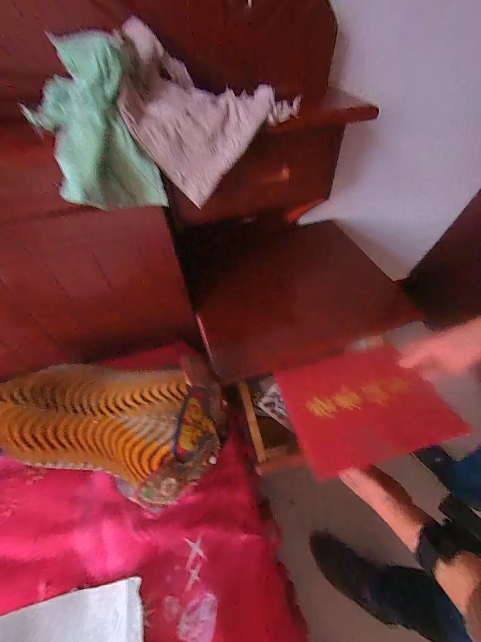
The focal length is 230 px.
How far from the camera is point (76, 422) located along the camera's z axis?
306 mm

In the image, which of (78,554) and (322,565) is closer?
(78,554)

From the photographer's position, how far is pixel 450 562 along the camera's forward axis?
0.880 feet

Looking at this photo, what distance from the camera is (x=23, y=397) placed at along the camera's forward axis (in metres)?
0.306

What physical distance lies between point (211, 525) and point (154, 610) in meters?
0.092

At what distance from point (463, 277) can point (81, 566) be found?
1.242m

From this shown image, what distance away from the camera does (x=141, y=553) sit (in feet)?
0.917

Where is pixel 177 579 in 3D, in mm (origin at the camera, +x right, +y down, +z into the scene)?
(-74, 303, 275)

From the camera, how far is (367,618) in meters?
0.569

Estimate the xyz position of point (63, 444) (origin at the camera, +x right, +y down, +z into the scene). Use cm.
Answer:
(-22.5, 15.8, 29.9)

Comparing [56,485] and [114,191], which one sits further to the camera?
[56,485]

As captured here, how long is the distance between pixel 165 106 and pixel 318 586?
3.465 ft

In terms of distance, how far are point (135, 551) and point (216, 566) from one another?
0.341ft

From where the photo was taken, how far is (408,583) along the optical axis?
62.5 cm

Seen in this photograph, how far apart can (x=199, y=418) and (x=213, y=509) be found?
0.156 m

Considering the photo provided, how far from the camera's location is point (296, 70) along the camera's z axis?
381 millimetres

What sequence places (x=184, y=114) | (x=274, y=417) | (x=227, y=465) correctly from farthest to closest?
1. (x=274, y=417)
2. (x=227, y=465)
3. (x=184, y=114)

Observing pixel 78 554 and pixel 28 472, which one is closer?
pixel 78 554

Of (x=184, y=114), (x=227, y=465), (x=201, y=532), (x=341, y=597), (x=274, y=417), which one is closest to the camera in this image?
(x=184, y=114)

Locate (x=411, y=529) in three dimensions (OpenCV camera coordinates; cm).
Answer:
(22.5, 27.4, 30.8)

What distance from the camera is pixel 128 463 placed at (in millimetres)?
278

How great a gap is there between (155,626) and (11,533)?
8.16 inches

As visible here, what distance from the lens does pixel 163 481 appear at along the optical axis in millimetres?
257
